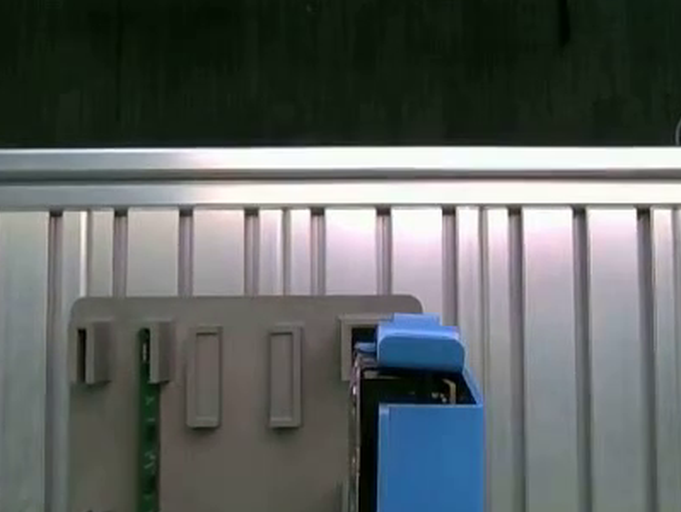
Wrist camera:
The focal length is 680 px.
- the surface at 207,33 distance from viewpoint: 1.27m.
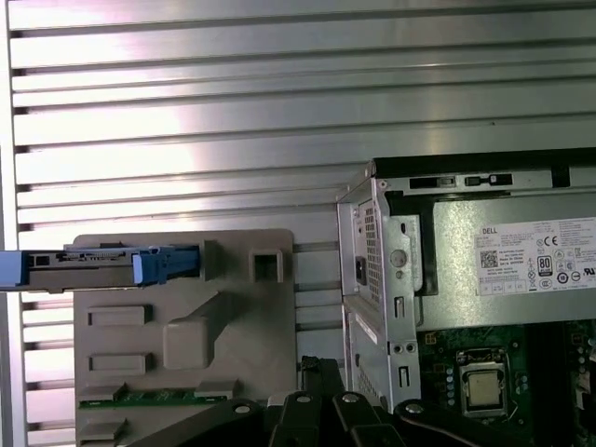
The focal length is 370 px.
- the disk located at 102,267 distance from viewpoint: 0.22m.
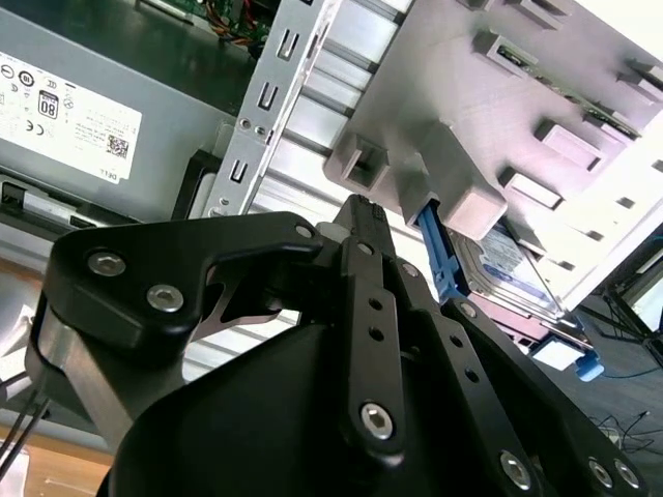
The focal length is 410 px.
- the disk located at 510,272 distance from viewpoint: 0.29m.
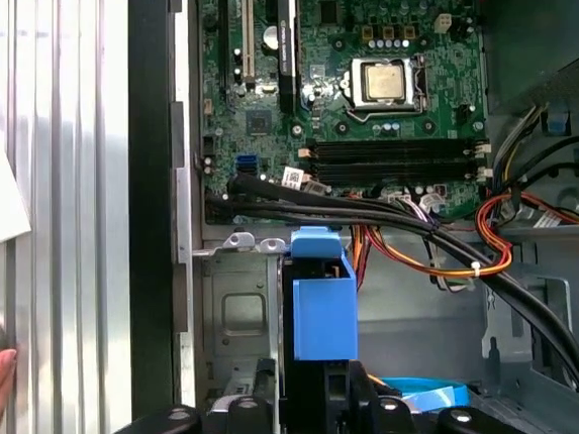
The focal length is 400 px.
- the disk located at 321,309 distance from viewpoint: 0.12m.
